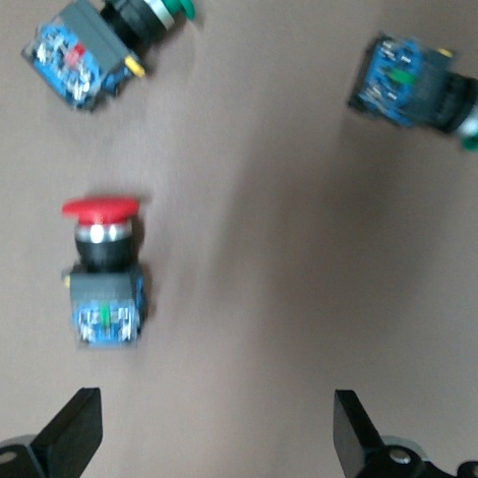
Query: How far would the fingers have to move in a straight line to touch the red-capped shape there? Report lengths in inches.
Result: About 4 inches
